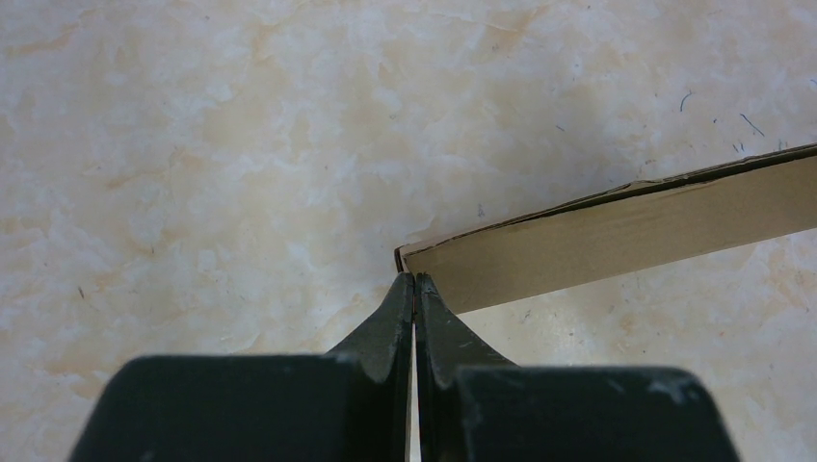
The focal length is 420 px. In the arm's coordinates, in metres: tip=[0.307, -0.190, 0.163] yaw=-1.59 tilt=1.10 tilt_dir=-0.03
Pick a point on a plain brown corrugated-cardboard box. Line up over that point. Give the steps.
Plain brown corrugated-cardboard box: pixel (650, 223)
Spot straight below the gripper: (412, 305)
Offset right in the image ~ 0.095 m
Offset up in the image ~ 0.026 m
Image right, in the arm's axes = (cos(yaw), sin(yaw)) = (cos(-1.59), sin(-1.59)) = (-0.019, -1.000)
Image up, in the arm's axes = (-sin(yaw), cos(yaw)) = (1.000, -0.019)
Move = offset right * image right + offset up * image up = 0.095 * (-0.019, -1.000) + 0.026 * (1.000, -0.019) = (0.024, -0.095) m
Goal = tip + move = (0.307, -0.190) + (0.024, -0.095) = (0.331, -0.285) m
Length of the move = sqrt(0.024**2 + (-0.095)**2) = 0.098 m
Already lined up (within 0.02 m)? 0.098 >= 0.02, so no
